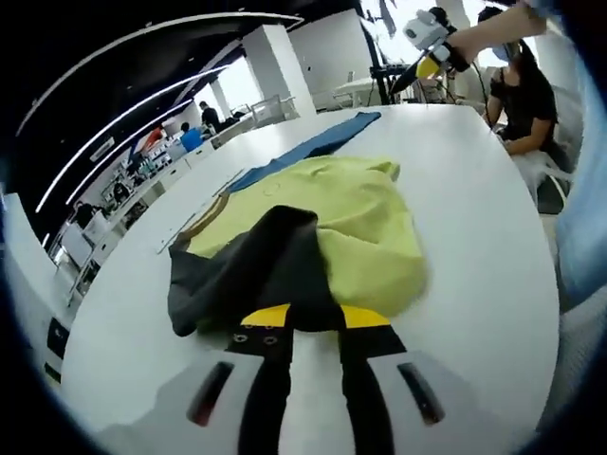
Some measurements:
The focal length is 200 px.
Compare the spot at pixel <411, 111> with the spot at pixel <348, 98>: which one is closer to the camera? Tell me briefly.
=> The nearer one is the spot at pixel <411, 111>.
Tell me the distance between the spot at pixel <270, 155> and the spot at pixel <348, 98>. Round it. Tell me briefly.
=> Close to 108 inches.
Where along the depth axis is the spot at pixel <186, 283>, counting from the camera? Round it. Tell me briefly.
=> It's 8 inches away.
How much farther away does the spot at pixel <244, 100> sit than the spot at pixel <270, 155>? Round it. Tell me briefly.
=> by 168 inches
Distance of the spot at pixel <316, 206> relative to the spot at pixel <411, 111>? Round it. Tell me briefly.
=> Approximately 18 inches.
